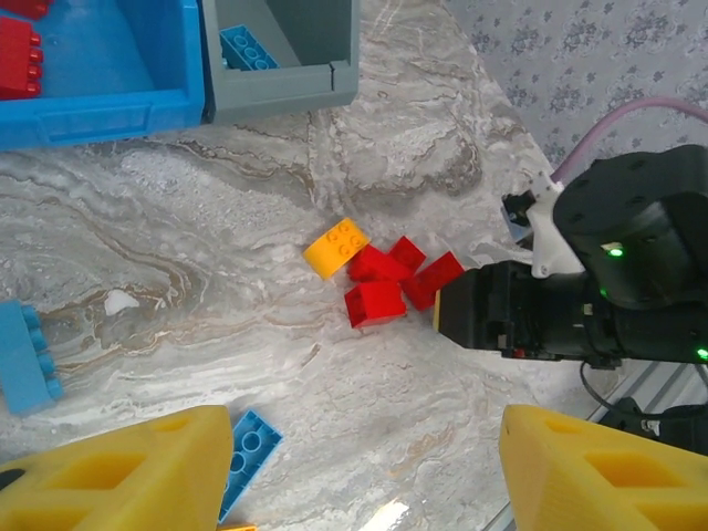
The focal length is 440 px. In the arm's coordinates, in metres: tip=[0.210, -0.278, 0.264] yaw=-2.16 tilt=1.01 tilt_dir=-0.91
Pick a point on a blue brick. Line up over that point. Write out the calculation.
Blue brick: pixel (30, 386)
Spot straight below the gripper: (200, 473)
Gap right in the image ~ -0.104 m
Gap up in the image ~ 0.041 m
Image right, in the arm's axes = (cos(yaw), sin(yaw)) = (cos(-2.16), sin(-2.16)) = (-0.556, -0.831)
Image up, in the arm's axes = (-sin(yaw), cos(yaw)) = (0.831, -0.556)
Move = gap right * image right + gap up * image up = -0.104 * (-0.556, -0.831) + 0.041 * (0.831, -0.556) = (0.092, 0.064) m
Goal = tip + move = (0.210, -0.278) + (0.092, 0.064) = (0.302, -0.214) m
Distance to move = sqrt(0.092**2 + 0.064**2) = 0.112 m
Lined up before moving (within 0.02 m)? 0.112 >= 0.02, so no
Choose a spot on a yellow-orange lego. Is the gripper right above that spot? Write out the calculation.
Yellow-orange lego: pixel (335, 248)
Spot straight below the gripper: (200, 473)
Gap right in the image ~ 0.082 m
Gap up in the image ~ 0.181 m
Image right, in the arm's axes = (cos(yaw), sin(yaw)) = (cos(-2.16), sin(-2.16)) = (-0.556, -0.831)
Image up, in the arm's axes = (-sin(yaw), cos(yaw)) = (0.831, -0.556)
Move = gap right * image right + gap up * image up = 0.082 * (-0.556, -0.831) + 0.181 * (0.831, -0.556) = (0.105, -0.169) m
Goal = tip + move = (0.210, -0.278) + (0.105, -0.169) = (0.315, -0.447) m
Distance to move = sqrt(0.105**2 + (-0.169)**2) = 0.199 m
Lined up (within 0.02 m)? 0.199 >= 0.02, so no
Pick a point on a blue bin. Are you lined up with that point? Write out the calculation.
Blue bin: pixel (124, 74)
Spot straight below the gripper: (200, 473)
Gap right in the image ~ -0.118 m
Gap up in the image ~ 0.313 m
Image right, in the arm's axes = (cos(yaw), sin(yaw)) = (cos(-2.16), sin(-2.16)) = (-0.556, -0.831)
Image up, in the arm's axes = (-sin(yaw), cos(yaw)) = (0.831, -0.556)
Move = gap right * image right + gap up * image up = -0.118 * (-0.556, -0.831) + 0.313 * (0.831, -0.556) = (0.326, -0.076) m
Goal = tip + move = (0.210, -0.278) + (0.326, -0.076) = (0.536, -0.354) m
Distance to move = sqrt(0.326**2 + (-0.076)**2) = 0.335 m
Lined up (within 0.02 m)? 0.335 >= 0.02, so no
